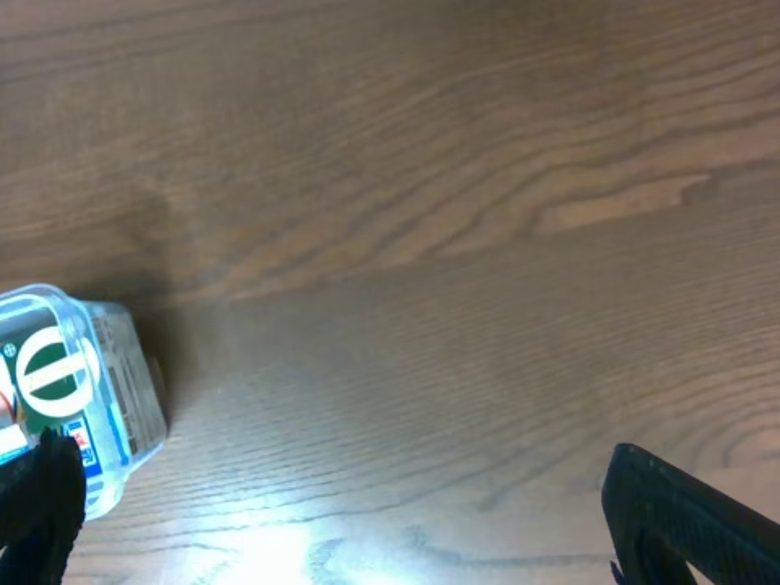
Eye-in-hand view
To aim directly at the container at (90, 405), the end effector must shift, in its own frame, down.
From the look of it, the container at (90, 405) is 29.6cm from the camera.
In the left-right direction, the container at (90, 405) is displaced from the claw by 14.4cm left.
